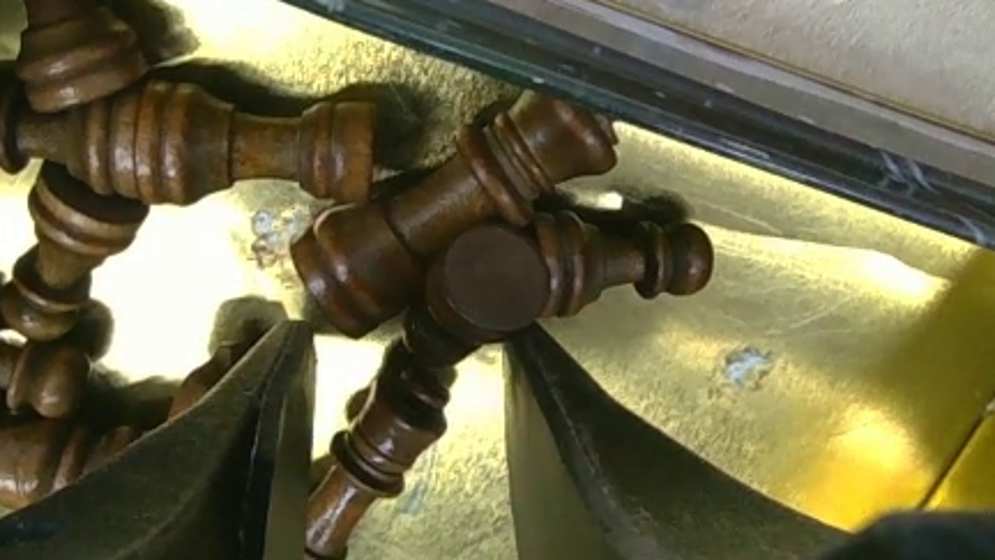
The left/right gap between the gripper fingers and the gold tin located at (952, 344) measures 9 cm to the right.
